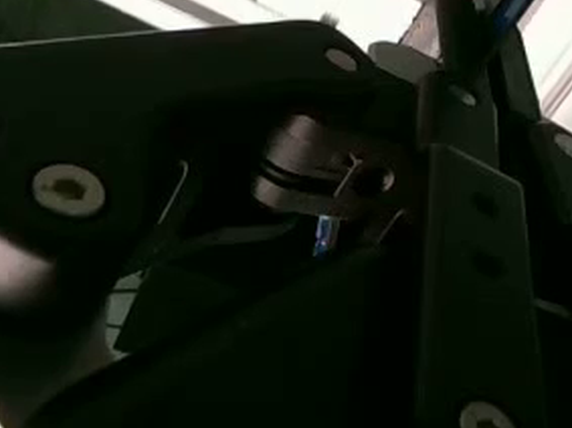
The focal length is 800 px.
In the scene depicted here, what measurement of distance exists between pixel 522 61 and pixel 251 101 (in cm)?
6.7

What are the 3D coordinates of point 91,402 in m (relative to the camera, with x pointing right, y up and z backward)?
(-0.015, -0.014, -0.067)

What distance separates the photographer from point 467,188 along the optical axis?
9.6 centimetres

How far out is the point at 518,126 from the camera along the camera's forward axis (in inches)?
5.12

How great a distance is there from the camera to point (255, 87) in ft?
0.336

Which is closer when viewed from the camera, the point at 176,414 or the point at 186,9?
the point at 176,414

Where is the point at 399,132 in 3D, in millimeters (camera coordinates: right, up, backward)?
(17, 12, -119)

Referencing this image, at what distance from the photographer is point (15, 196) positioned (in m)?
0.076

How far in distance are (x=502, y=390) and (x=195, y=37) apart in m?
0.059

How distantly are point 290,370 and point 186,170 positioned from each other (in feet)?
0.120

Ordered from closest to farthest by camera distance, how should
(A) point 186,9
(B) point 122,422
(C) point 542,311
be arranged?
(B) point 122,422 → (C) point 542,311 → (A) point 186,9

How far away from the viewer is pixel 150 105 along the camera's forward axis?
92 millimetres

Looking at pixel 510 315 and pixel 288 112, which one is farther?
pixel 288 112

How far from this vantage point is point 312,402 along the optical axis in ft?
0.240

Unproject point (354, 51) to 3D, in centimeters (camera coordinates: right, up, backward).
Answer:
(1.0, 2.4, -11.8)

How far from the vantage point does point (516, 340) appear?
79 millimetres

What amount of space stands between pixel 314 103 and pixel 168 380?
0.050 meters

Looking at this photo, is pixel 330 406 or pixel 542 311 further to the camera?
pixel 542 311

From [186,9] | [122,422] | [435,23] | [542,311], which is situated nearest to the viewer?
[122,422]

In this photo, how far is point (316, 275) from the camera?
0.086m

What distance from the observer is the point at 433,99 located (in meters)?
0.117

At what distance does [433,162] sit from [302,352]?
0.033 meters
